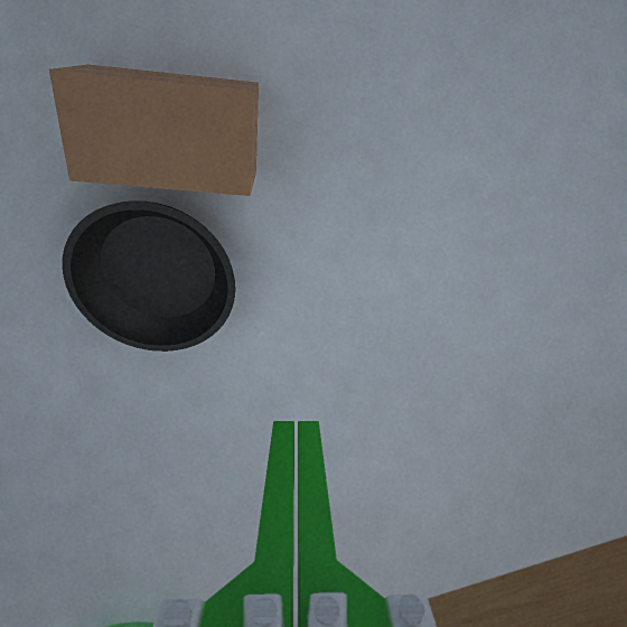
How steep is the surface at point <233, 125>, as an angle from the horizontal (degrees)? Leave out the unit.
0

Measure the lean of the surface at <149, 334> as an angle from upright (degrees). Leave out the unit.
27

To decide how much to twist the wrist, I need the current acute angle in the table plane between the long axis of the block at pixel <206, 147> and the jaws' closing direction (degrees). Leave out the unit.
4

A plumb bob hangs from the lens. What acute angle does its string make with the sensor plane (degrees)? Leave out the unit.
58

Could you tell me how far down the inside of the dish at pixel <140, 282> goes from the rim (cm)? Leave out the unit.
1.1

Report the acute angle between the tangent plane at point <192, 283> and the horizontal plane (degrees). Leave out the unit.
0

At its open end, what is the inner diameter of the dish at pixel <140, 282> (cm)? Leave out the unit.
5.6

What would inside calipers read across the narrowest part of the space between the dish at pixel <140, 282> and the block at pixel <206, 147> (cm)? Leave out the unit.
0.9

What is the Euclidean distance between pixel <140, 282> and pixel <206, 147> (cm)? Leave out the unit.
7.1

